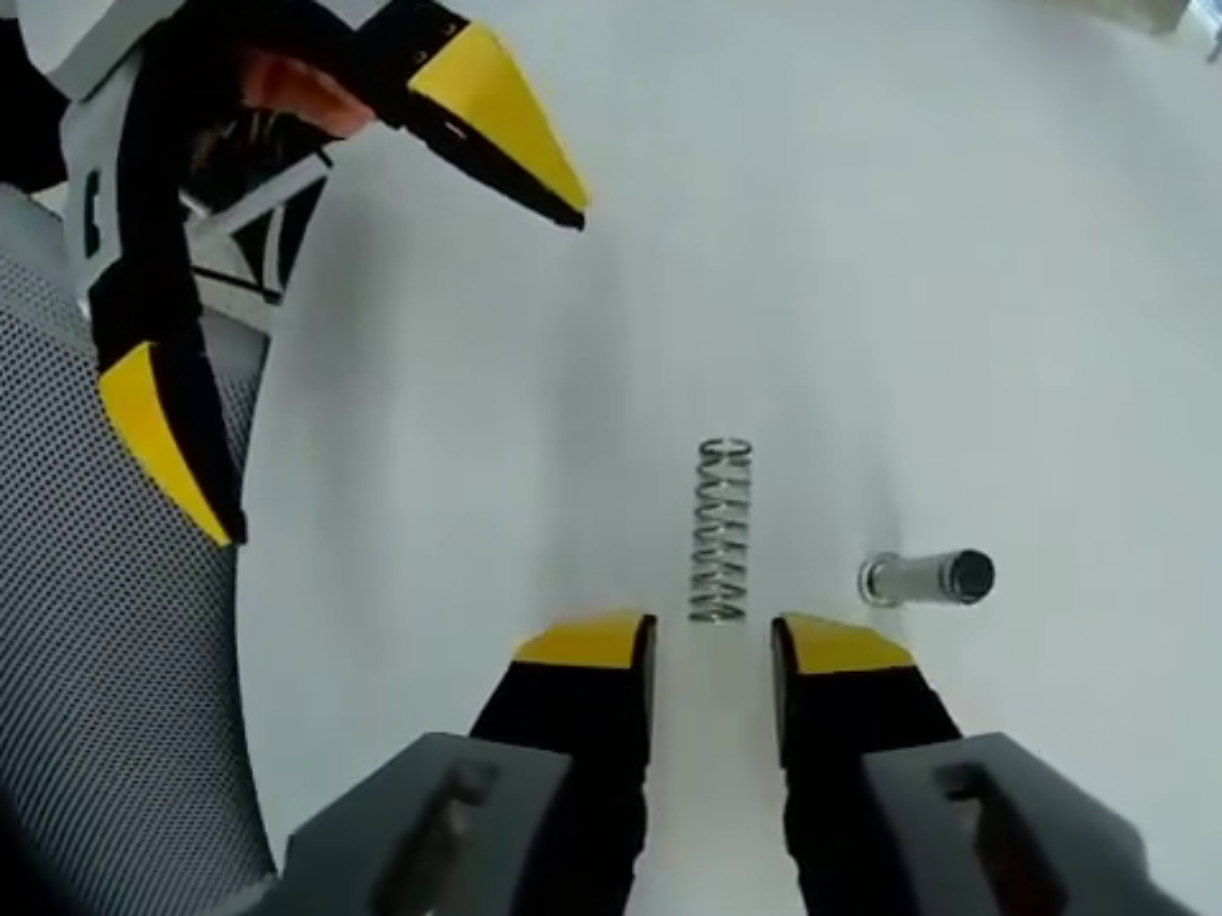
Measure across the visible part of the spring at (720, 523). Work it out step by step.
True span ≈ 5.6 cm
Endpoints: (716, 624), (725, 437)
Apparent span = sqrt((725 - 716)^2 + (624 - 437)^2) = 187 px
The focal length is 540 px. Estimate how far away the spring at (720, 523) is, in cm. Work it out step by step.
Distance = focal length * true span / apparent span = 540 * 5.6 / 187 = 16.2 cm
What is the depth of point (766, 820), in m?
0.12
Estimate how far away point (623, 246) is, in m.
0.19
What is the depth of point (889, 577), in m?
0.13
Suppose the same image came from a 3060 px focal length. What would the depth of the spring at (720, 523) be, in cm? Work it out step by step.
Distance = focal length * true span / apparent span = 3060 * 5.6 / 187 = 91.6 cm
